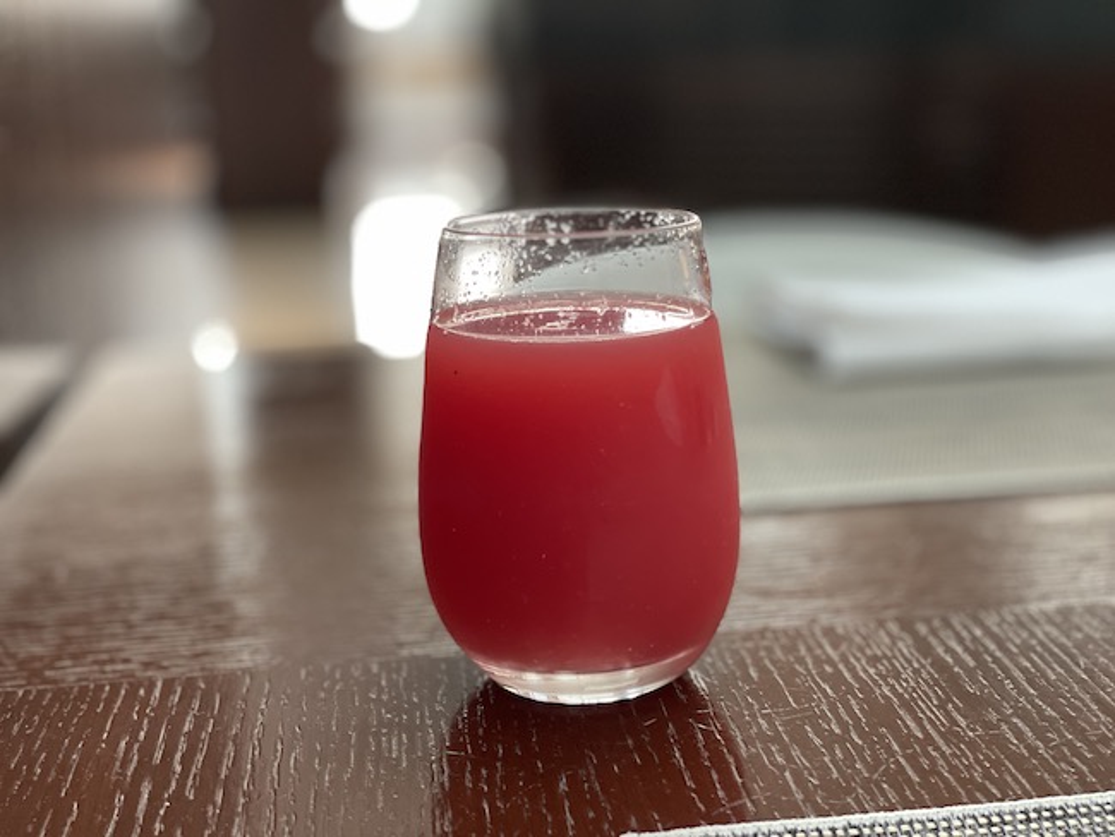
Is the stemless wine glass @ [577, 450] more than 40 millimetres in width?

Yes

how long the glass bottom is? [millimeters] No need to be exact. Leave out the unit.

42

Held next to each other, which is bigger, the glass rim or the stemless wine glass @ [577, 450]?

stemless wine glass

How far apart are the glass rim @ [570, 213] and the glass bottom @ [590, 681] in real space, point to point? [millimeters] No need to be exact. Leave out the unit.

107

